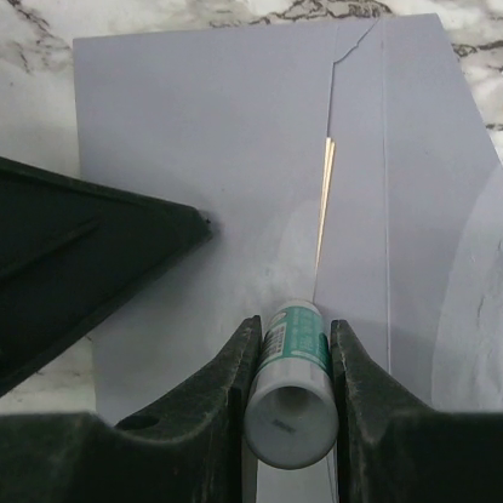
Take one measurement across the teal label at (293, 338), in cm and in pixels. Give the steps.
True size ≈ 1.7 cm
Edges: (266, 336), (326, 341)
Size in pixels = √((326 − 266)² + (341 − 336)²) = 60 px
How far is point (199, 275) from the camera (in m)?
0.17
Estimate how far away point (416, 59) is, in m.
0.16
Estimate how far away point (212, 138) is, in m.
0.17
